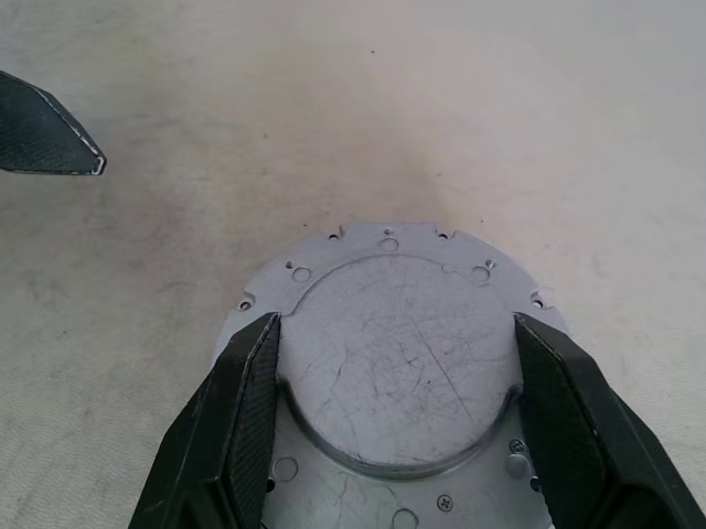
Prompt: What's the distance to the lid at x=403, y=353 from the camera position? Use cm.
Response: About 9.7 cm.

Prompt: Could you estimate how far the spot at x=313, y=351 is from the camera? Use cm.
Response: About 9.8 cm.

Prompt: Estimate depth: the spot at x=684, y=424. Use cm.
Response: About 11.3 cm.

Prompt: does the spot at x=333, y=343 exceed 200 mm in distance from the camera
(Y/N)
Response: N.

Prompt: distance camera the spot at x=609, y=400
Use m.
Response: About 0.071 m.

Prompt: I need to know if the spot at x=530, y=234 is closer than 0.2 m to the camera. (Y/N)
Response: Y.

